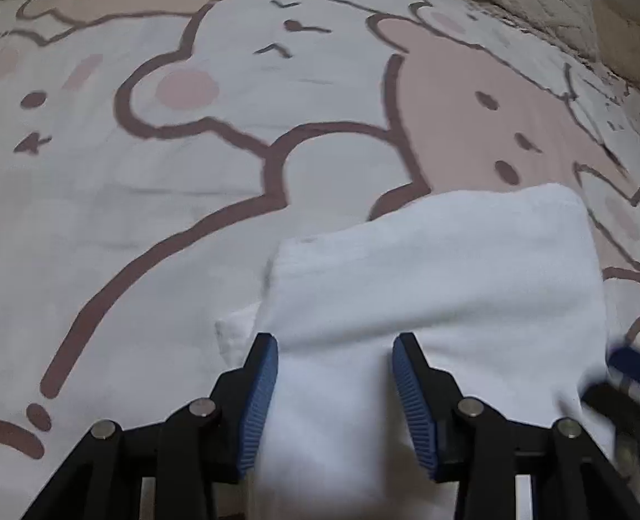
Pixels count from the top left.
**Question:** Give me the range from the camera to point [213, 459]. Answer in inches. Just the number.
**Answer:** 2.5

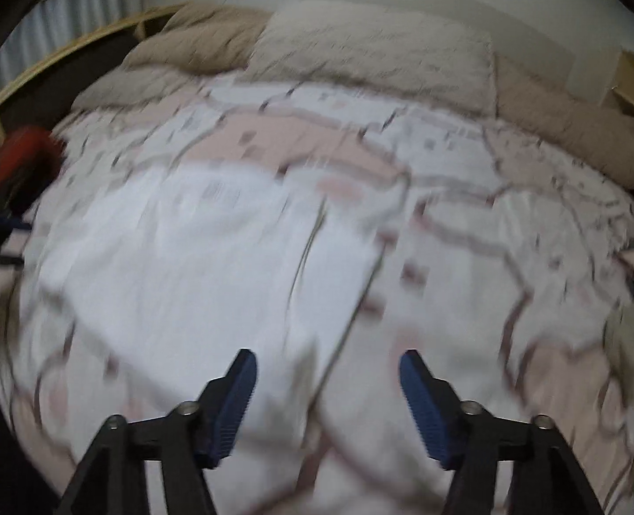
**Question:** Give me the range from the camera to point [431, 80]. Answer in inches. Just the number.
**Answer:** 20.3

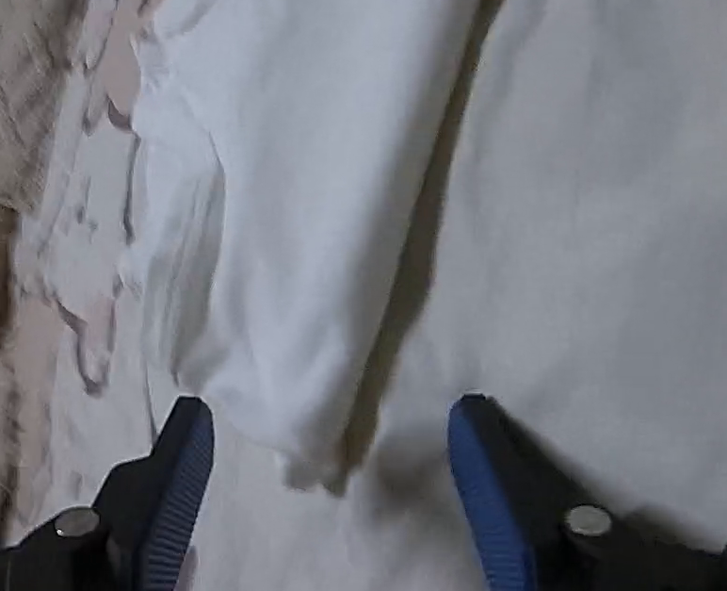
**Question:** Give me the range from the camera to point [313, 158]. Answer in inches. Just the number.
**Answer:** 5.8

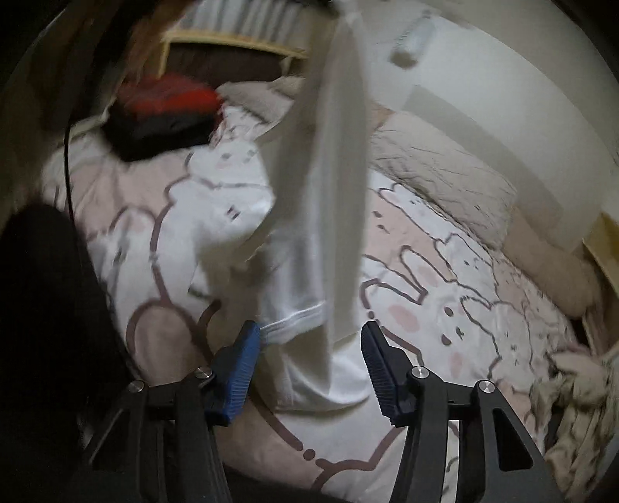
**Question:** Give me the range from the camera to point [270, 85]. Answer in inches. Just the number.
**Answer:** 31.8

